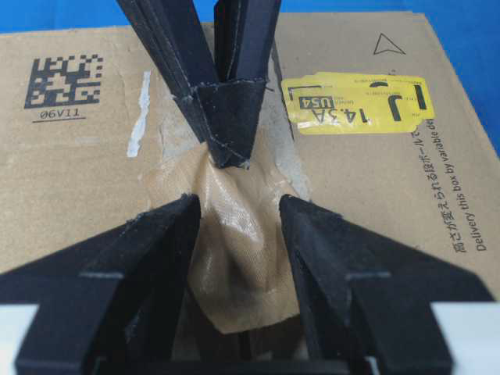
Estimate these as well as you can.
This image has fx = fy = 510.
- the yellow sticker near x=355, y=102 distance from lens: 20 centimetres
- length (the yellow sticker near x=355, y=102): 6 centimetres
